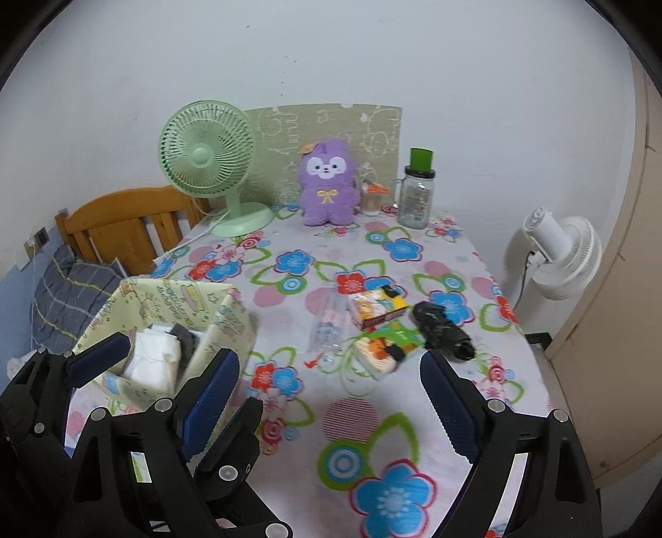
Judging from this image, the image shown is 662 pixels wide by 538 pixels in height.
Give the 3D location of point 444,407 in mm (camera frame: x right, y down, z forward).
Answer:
(46, 49, 85)

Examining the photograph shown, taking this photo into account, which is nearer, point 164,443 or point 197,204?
point 164,443

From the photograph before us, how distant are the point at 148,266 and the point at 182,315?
29.46 inches

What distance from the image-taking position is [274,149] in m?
0.604

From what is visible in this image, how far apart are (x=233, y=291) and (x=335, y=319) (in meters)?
0.141

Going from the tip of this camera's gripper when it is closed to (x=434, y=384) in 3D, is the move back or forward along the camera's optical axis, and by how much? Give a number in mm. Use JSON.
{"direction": "back", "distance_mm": 32}

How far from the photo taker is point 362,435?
9.11 inches

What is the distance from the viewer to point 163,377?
233 mm

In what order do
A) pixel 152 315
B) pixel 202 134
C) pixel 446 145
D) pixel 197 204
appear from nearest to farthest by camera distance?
pixel 152 315, pixel 202 134, pixel 446 145, pixel 197 204

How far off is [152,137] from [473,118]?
93.0 centimetres

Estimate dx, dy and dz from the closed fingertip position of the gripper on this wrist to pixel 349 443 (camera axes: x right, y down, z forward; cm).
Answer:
(2.0, 12.8, 9.6)

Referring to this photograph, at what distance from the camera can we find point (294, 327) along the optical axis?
34.9 cm

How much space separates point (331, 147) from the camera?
566 mm

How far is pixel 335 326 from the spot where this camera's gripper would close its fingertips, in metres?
0.205

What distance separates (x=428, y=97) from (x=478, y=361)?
0.610 meters

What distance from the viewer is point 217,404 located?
84 millimetres

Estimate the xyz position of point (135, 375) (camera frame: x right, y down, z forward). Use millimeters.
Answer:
(-238, 114, 233)

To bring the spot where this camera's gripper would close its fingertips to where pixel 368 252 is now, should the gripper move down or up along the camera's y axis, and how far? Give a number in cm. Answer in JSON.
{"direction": "up", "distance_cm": 9.8}

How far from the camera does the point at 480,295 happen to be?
0.390 m

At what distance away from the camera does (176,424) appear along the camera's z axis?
6.2cm

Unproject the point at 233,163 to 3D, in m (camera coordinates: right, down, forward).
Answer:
(-0.188, -0.236, 0.436)

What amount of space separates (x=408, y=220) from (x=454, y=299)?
251 mm

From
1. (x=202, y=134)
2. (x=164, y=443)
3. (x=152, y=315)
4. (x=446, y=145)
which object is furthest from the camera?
(x=446, y=145)

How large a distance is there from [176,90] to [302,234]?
0.584 m

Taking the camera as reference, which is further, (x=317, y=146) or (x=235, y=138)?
(x=317, y=146)

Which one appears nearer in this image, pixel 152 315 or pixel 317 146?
pixel 152 315

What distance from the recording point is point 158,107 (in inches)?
19.28
